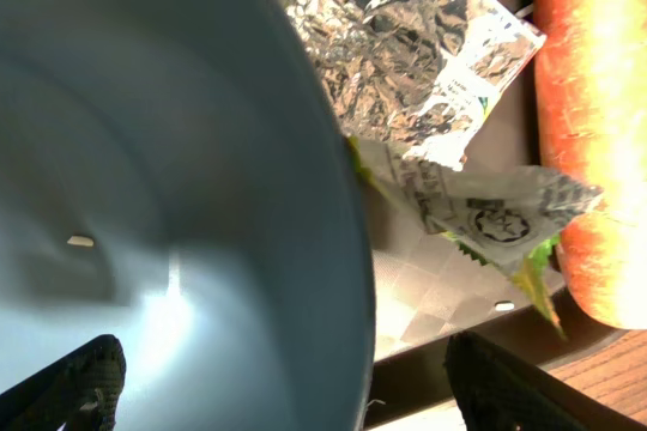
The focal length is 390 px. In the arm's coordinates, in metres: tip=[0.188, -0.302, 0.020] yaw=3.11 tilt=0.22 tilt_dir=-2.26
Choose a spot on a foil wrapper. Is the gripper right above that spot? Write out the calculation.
Foil wrapper: pixel (418, 60)
Where the gripper would land: (273, 309)
Offset right in the picture ≈ 0.035 m
Offset up in the picture ≈ 0.070 m
Picture right, in the arm's axes = (cos(yaw), sin(yaw)) = (cos(3.11), sin(3.11)) = (-1.000, 0.032)
Picture up, in the arm's axes = (-sin(yaw), cos(yaw)) = (-0.032, -1.000)
Move = offset right × picture right + offset up × picture up = 0.035 × (-1.000, 0.032) + 0.070 × (-0.032, -1.000) = (-0.037, -0.069) m
Target = tip + move = (0.188, -0.302) + (-0.037, -0.069) = (0.151, -0.371) m
Distance to move = √((-0.037)² + (-0.069)²) = 0.078 m
Lined up (within 0.02 m)? 0.078 ≥ 0.02, so no
